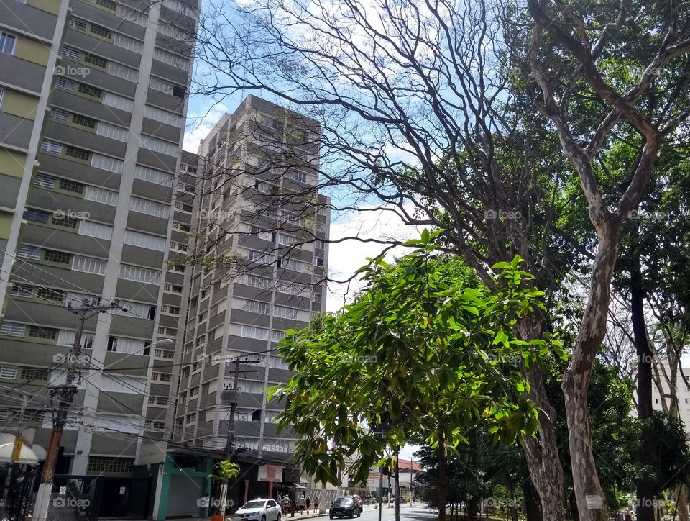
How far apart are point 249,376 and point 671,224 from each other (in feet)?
108

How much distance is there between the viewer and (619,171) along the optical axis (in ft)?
55.8

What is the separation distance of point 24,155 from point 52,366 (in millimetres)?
10860

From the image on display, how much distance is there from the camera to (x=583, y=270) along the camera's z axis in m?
18.2

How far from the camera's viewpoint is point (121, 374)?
32094 mm

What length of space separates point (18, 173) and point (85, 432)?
13.4 metres

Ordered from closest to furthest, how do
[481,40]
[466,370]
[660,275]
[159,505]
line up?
[466,370]
[481,40]
[660,275]
[159,505]

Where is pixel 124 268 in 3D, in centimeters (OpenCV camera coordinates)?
(-1262, 43, 3384)

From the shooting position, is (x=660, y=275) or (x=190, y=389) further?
(x=190, y=389)

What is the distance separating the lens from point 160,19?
10.9 metres

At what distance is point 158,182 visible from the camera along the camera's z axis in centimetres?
3638

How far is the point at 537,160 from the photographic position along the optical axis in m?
13.6

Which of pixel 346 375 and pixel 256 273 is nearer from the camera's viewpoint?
pixel 346 375

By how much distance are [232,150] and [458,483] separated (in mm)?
19658

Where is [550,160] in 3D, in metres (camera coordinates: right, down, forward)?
(5.08, -2.47, 14.63)

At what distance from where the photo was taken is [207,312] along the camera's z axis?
47250mm

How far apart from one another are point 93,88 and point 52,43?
3700 mm

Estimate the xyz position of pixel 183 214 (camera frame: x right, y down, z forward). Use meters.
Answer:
(-14.54, -4.11, 53.22)

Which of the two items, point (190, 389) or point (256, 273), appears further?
point (190, 389)

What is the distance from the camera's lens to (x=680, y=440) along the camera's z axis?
1853 centimetres

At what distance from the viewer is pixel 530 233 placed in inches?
512

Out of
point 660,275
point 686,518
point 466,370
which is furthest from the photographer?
point 686,518

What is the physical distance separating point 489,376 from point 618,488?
15.5 m
